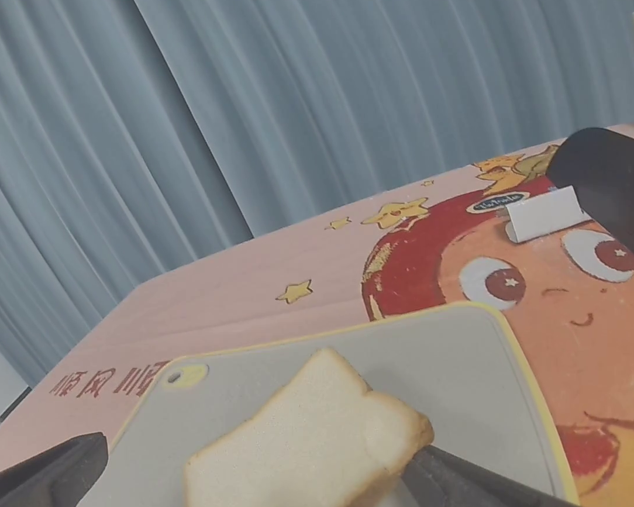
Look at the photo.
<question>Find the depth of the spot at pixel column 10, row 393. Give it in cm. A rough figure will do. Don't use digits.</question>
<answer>One hundred seventy-seven centimetres</answer>
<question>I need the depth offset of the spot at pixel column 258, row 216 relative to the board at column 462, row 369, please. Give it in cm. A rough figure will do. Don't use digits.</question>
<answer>Eighty-four centimetres</answer>
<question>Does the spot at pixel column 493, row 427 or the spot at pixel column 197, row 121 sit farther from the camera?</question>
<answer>The spot at pixel column 197, row 121</answer>
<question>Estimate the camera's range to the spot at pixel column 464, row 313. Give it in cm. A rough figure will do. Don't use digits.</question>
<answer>Seventeen centimetres</answer>
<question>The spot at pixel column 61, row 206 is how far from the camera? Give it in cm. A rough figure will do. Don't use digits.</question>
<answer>One hundred eight centimetres</answer>
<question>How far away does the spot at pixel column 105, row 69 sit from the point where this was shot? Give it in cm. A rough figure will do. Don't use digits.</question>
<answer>Eighty-one centimetres</answer>
